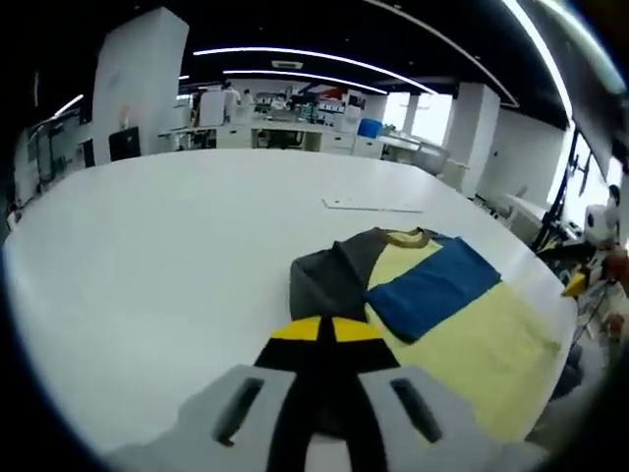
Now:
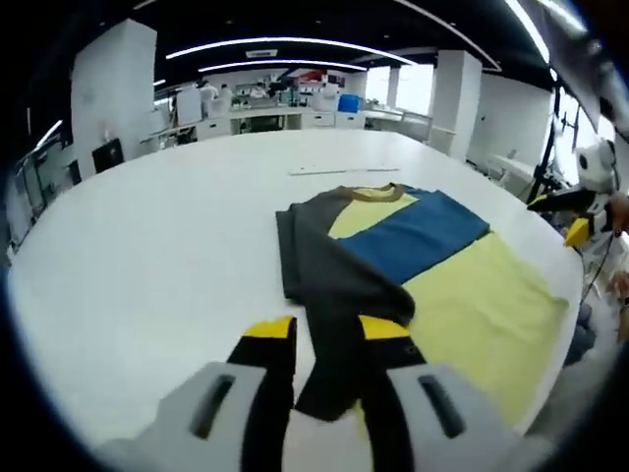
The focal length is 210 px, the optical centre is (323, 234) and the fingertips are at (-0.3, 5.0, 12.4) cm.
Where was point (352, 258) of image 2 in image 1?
[387, 303]
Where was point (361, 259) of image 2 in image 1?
[395, 304]
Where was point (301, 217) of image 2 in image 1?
[345, 258]
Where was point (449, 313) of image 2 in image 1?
[463, 352]
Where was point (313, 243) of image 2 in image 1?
[355, 286]
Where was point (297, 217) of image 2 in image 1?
[341, 258]
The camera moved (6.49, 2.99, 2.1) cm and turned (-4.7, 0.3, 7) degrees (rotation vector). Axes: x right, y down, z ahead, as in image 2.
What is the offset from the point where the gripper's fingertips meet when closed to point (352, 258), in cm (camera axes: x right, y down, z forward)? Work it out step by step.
In image 1: (387, 303)
Lens distortion: too large to triangulate
Depth by eye ≈ 22.1 cm
Right of the camera = (x − centre x) × depth ÷ focal length = (352 − 323) × 22.1 ÷ 210 = 3.1 cm
Down from the camera = (y − centre y) × depth ÷ focal length = (258 − 234) × 22.1 ÷ 210 = 2.5 cm
From the fingertips = (right, down, depth) − fingertips = (3.1, 2.5, 22.1) − (-0.3, 5.0, 12.4) = (3.4, -2.5, 9.7) cm
Is that point where the fingertips would close? no
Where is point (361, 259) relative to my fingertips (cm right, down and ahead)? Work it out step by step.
In image 1: (395, 304)
Lens distortion: too large to triangulate
Depth by eye ≈ 22.1 cm
Right of the camera = (x − centre x) × depth ÷ focal length = (361 − 323) × 22.1 ÷ 210 = 4.0 cm
Down from the camera = (y − centre y) × depth ÷ focal length = (259 − 234) × 22.1 ÷ 210 = 2.6 cm
From the fingertips = (right, down, depth) − fingertips = (4.0, 2.6, 22.1) − (-0.3, 5.0, 12.4) = (4.3, -2.4, 9.7) cm
Is that point where the fingertips would close? no
